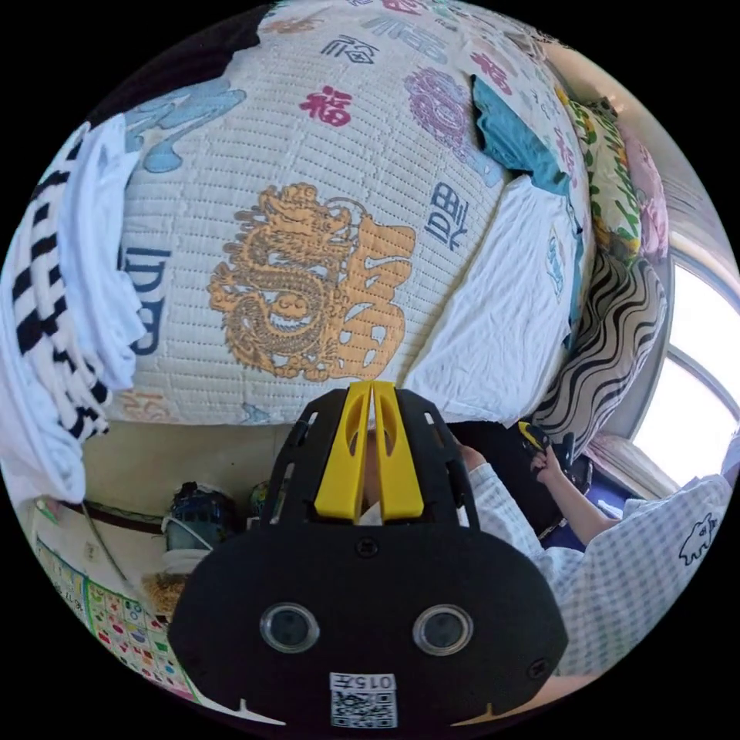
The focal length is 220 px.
Guess how far the spot at 226,406 is from the lens. In cm, please.
16.8 cm.
Let me know the depth of the spot at 479,243. In cm, please.
22.9 cm.
How far is the spot at 291,228 from me, looking through this camera? In cm, please.
14.0 cm.
please estimate depth for the spot at 541,260
In cm, please.
30.9 cm.
Can you tell if the spot at 364,190 is more than 7 cm away from the camera?
Yes.
